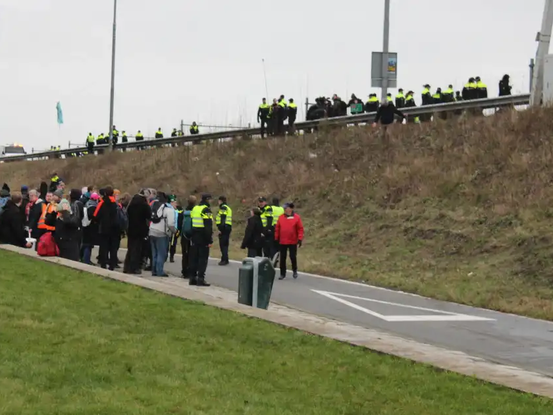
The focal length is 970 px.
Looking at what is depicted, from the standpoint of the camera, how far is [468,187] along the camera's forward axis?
26.7m

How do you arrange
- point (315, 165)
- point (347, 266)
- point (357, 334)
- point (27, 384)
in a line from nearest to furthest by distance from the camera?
1. point (27, 384)
2. point (357, 334)
3. point (347, 266)
4. point (315, 165)

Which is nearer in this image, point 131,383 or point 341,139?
point 131,383

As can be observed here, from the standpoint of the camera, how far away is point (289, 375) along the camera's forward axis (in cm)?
851

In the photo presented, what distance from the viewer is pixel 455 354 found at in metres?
11.6

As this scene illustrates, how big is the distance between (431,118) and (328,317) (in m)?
20.4

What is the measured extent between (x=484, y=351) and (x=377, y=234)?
13.8 metres

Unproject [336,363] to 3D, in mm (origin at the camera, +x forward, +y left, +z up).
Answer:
(9106, -567, -1466)

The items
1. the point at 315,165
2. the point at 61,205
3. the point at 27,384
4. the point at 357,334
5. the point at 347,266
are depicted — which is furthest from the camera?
the point at 315,165

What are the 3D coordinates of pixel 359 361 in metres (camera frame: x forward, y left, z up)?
(9.16, -0.78, -1.46)

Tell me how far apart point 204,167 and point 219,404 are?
3443 centimetres

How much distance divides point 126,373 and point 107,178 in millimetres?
39989

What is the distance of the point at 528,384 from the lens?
342 inches

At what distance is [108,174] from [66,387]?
135 feet

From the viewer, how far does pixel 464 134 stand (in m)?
30.5

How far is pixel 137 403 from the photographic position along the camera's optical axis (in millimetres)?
7137

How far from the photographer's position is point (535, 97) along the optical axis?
29330mm

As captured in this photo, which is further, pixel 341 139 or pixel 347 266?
pixel 341 139

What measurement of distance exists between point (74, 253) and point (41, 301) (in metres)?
5.56

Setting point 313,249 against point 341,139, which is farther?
point 341,139

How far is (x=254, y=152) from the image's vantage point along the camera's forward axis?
39.7 meters

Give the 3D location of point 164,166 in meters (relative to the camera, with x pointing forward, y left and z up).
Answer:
(44.81, 5.23, 1.92)

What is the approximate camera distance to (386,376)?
863cm
